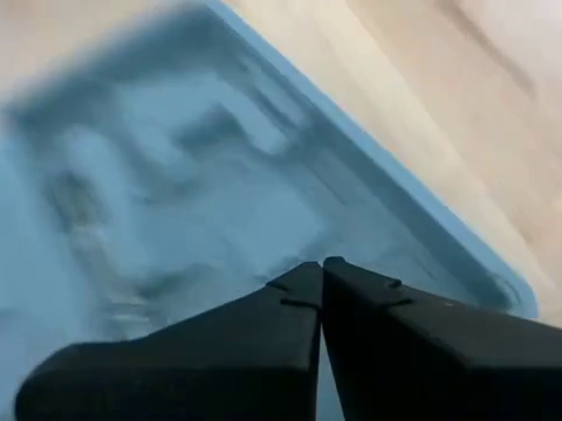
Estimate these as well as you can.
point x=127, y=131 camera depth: 19 centimetres
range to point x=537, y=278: 13 centimetres
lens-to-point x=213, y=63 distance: 20 centimetres
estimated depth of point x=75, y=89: 20 centimetres
